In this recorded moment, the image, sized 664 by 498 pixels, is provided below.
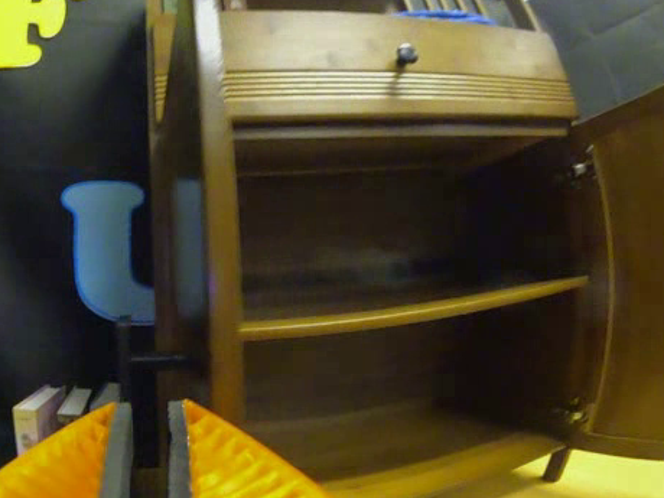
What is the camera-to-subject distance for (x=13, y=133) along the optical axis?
71.9 cm

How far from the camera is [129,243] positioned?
2.703 feet

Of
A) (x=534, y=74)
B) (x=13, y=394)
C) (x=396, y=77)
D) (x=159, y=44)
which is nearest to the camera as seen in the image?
(x=159, y=44)

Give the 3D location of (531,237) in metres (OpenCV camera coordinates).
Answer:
(0.335, -0.008, 0.713)

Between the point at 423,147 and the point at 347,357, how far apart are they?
43.1 centimetres

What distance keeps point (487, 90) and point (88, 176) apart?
28.47 inches

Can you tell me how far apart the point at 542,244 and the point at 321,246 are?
0.39 meters

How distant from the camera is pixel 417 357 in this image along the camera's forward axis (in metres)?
0.86

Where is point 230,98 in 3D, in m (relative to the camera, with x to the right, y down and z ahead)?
(-0.098, -0.174, 0.442)

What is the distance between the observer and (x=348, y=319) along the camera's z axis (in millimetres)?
477

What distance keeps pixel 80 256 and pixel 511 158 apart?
810 mm

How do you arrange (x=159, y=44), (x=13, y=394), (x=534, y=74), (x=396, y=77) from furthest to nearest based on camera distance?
1. (x=13, y=394)
2. (x=534, y=74)
3. (x=396, y=77)
4. (x=159, y=44)

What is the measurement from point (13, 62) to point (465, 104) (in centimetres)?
87.7

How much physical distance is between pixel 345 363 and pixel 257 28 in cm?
63.9

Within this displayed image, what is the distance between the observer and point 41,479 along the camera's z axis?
0.07 metres

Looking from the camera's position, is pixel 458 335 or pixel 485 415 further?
pixel 458 335

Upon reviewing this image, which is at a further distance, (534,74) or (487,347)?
(487,347)

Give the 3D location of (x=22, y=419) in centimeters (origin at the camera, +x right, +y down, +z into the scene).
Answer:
(-35.2, 26.3, 44.8)

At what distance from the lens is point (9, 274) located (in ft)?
2.31

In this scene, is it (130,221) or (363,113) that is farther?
(130,221)

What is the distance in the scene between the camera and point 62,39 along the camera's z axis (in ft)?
2.56

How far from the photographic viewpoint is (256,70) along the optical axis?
45.5 centimetres

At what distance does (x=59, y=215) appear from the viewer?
0.76 meters
